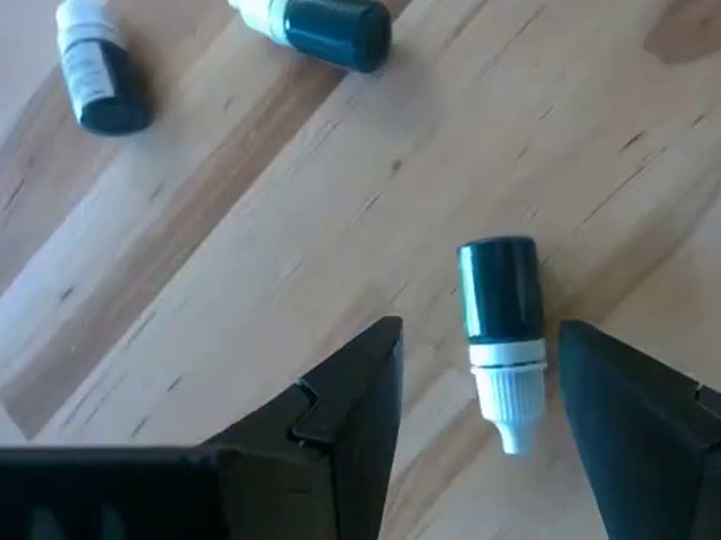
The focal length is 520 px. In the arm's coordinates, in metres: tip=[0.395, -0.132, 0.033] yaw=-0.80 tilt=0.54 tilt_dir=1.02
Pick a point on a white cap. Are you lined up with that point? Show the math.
White cap: pixel (512, 390)
Spot straight below the gripper: (491, 345)
Gap right in the image ≈ 0.004 m
Gap up in the image ≈ -0.010 m
Image right, in the arm's axes = (cos(yaw), sin(yaw)) = (cos(-0.80), sin(-0.80)) = (0.697, -0.717)
Image up, in the arm's axes = (-sin(yaw), cos(yaw)) = (0.717, 0.697)
Move = gap right · image right + gap up · image up = 0.004 · (0.697, -0.717) + (-0.010) · (0.717, 0.697) = (-0.004, -0.010) m
Goal = tip + move = (0.395, -0.132) + (-0.004, -0.010) = (0.391, -0.142) m
Distance to move = √((-0.004)² + (-0.010)²) = 0.011 m
Lined up (within 0.02 m)? 0.011 < 0.02, so yes
